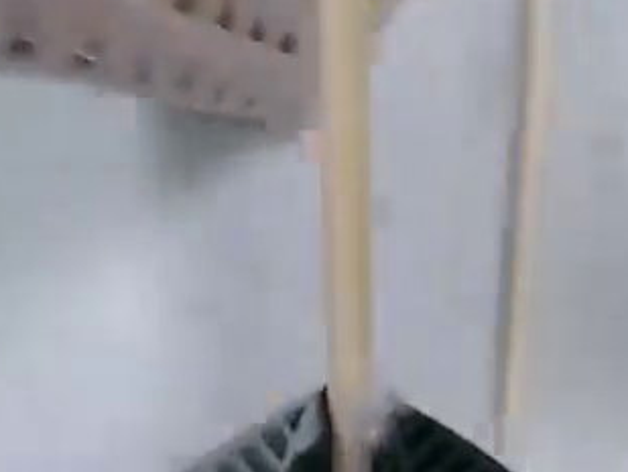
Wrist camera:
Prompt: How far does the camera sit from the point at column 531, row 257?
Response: Around 8.7 inches.

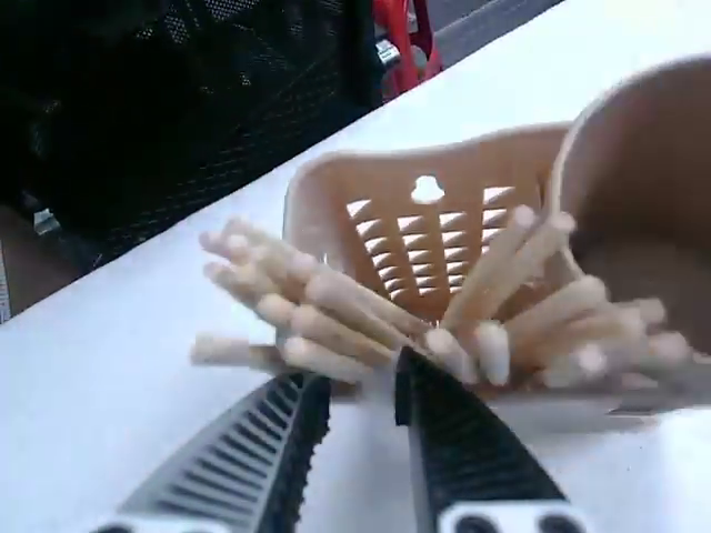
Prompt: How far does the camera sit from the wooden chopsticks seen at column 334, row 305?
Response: Around 5.0 inches.

